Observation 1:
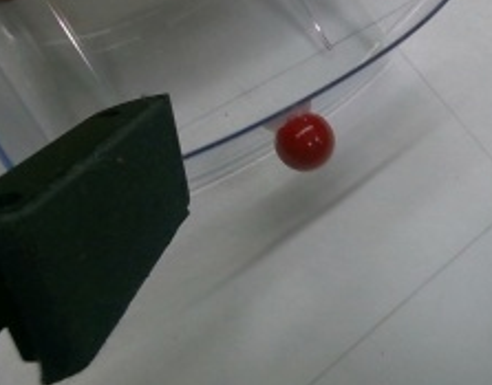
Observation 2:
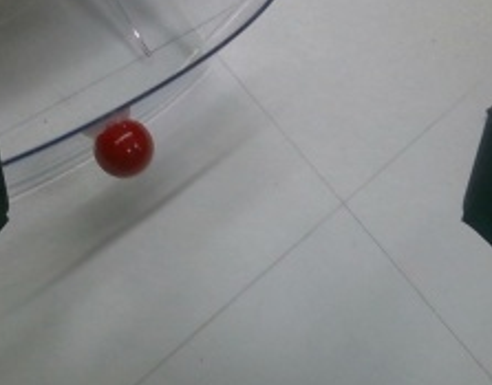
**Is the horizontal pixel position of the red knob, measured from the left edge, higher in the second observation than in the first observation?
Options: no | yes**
no

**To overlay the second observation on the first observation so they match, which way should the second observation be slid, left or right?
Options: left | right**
right

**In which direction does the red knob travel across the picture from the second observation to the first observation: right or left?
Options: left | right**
right

